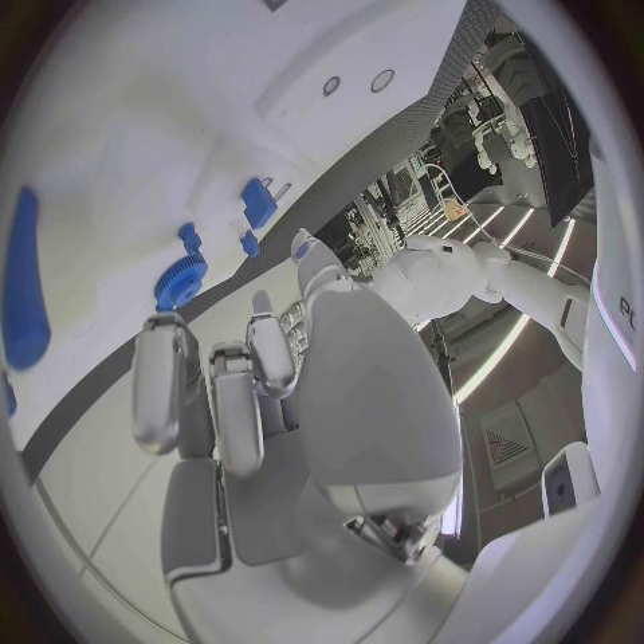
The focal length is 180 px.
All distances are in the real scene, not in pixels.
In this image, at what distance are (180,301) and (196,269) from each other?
1.35 inches

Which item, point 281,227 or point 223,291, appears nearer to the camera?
point 281,227

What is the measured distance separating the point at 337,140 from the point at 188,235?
153 mm

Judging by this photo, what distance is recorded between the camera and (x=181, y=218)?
10.0 centimetres

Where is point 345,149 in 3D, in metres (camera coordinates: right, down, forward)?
(0.034, -0.160, 0.174)

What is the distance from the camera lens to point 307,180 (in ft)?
0.643

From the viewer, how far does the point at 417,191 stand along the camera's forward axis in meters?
2.195

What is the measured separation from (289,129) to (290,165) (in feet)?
0.152

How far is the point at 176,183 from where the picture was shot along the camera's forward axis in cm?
7.2

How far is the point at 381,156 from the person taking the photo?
302 millimetres

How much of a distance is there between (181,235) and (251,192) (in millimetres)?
62

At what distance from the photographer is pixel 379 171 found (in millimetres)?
395

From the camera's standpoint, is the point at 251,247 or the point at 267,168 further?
the point at 251,247

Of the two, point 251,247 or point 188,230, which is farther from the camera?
point 251,247

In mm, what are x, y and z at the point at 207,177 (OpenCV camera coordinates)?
(-68, -72, 88)

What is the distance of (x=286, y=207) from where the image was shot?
0.233 m

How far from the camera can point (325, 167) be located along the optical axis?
7.53 inches

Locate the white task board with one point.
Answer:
(121, 161)
